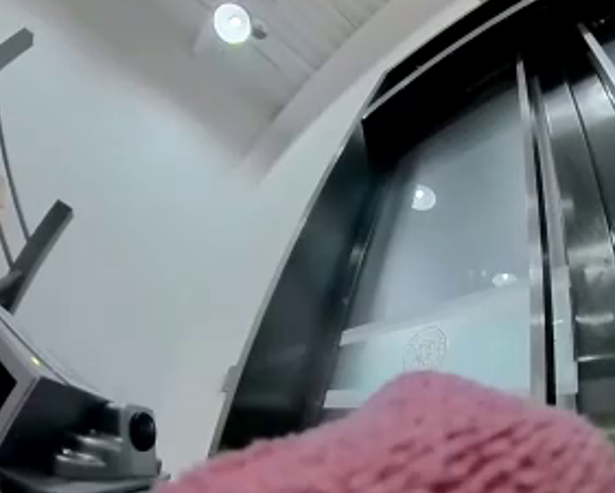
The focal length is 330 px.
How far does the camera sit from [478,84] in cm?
121.3

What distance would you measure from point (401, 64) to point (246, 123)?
386.9 centimetres

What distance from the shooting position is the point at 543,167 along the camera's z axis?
0.64 m

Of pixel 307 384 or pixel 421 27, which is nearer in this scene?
pixel 307 384

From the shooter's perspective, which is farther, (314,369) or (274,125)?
(274,125)

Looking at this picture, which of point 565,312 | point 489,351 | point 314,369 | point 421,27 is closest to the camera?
point 565,312

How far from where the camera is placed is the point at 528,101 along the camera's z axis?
2.406 ft

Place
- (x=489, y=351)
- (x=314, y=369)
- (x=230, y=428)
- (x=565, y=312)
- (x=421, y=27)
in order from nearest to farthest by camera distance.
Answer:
(x=565, y=312) → (x=489, y=351) → (x=230, y=428) → (x=314, y=369) → (x=421, y=27)

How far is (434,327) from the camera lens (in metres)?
0.68

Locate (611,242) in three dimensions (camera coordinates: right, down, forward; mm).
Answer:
(492, -28, 393)

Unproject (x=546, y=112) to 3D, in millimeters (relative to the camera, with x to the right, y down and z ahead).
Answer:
(630, -418, 754)

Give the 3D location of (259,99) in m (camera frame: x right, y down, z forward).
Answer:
(-0.872, -2.352, 5.602)

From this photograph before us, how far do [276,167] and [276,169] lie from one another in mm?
105

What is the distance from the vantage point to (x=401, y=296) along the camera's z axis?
0.86 metres

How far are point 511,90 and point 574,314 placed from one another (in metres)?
1.00

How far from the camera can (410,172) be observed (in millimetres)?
1291

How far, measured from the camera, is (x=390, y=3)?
11.246 feet

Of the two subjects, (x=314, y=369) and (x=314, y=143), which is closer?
(x=314, y=369)

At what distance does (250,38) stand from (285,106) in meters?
1.32

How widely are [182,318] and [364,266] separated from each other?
10.753 feet

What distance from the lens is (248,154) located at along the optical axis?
514.7cm

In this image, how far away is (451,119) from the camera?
1.29 metres

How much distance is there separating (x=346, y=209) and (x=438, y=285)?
66.7 cm
